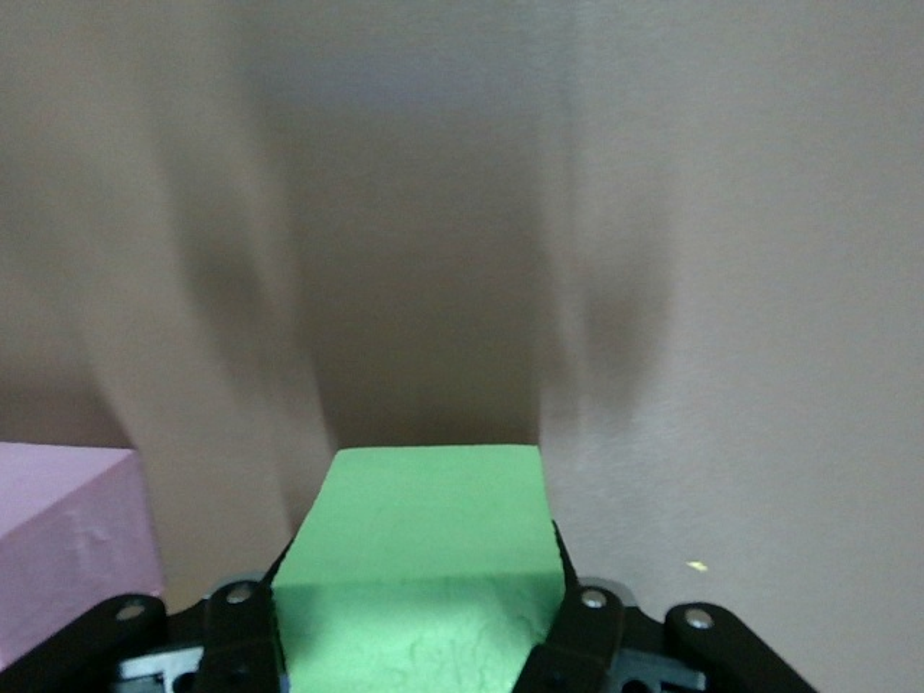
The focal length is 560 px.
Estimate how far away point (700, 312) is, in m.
0.160
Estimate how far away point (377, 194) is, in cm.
16.1
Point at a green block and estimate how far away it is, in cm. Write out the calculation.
Location: (419, 583)
Edges: (280, 568), (560, 568)
Size in the image = 560 - 280 = 280 px
Real size ≈ 5.7 cm
Distance from the camera = focal length · real size / size in the image = 560 · 5.7 / 280 = 11.4 cm
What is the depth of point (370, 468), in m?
0.150
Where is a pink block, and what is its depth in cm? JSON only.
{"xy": [78, 547], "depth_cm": 17.2}
